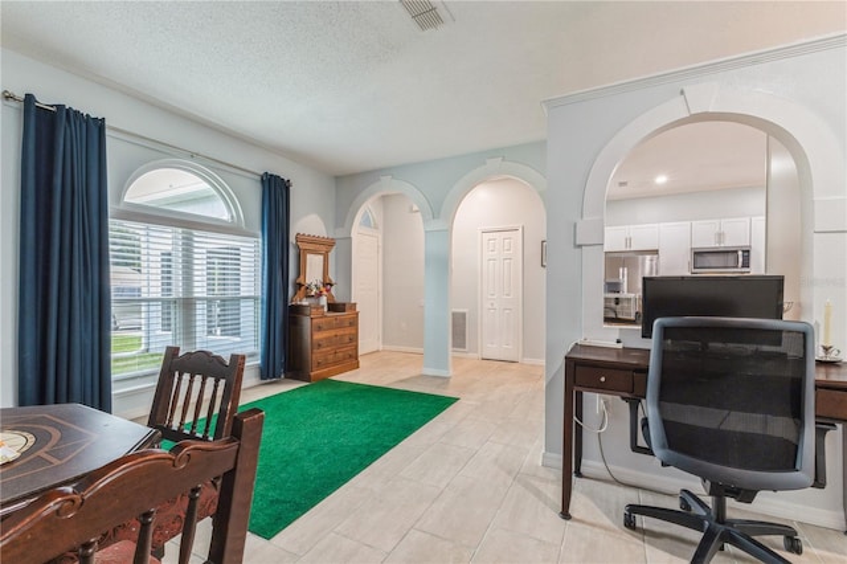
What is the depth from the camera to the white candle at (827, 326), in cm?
186.9
